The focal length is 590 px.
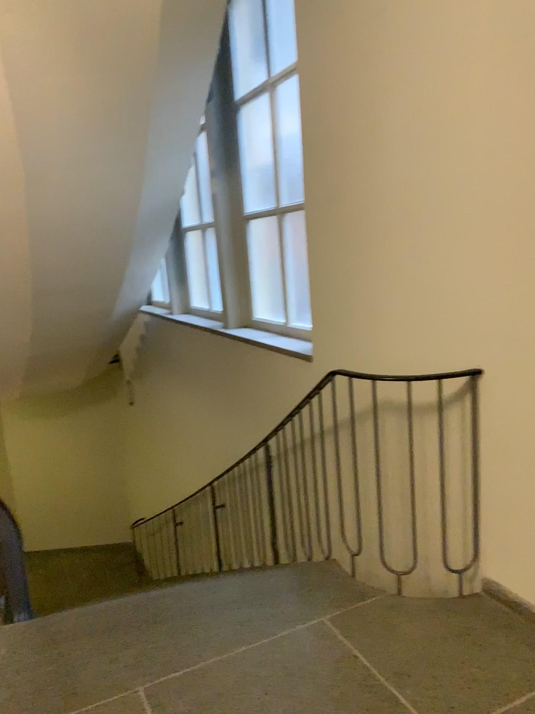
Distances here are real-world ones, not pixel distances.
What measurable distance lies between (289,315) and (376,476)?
73.7 inches

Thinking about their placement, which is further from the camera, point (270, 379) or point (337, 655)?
point (270, 379)

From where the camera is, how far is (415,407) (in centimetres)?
268

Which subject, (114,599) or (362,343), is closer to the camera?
(114,599)

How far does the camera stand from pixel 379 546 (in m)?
3.09

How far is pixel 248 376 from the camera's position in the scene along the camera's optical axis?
4535mm

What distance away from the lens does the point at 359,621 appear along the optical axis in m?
2.24

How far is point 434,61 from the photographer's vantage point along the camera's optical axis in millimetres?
2268

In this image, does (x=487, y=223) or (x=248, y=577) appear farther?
(x=248, y=577)

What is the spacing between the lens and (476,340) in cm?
227

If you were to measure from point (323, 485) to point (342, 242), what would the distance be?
1.26 metres

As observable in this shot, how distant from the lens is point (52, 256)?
4.61 metres

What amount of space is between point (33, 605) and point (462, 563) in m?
1.85

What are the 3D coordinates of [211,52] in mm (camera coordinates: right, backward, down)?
(-303, -3289, -1646)

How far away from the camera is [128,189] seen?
4.17 meters

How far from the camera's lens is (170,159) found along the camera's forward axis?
408cm

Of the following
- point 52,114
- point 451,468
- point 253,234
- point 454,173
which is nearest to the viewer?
point 454,173

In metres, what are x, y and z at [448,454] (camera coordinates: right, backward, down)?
(0.77, -2.50, 0.45)

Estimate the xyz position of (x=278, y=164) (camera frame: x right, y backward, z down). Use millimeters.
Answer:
(88, -4215, -1315)

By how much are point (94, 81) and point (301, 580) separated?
2758 millimetres

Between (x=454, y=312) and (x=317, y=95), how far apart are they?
1.45 meters

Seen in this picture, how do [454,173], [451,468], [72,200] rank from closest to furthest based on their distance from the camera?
[454,173] → [451,468] → [72,200]

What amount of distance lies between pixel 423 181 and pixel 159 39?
168 cm
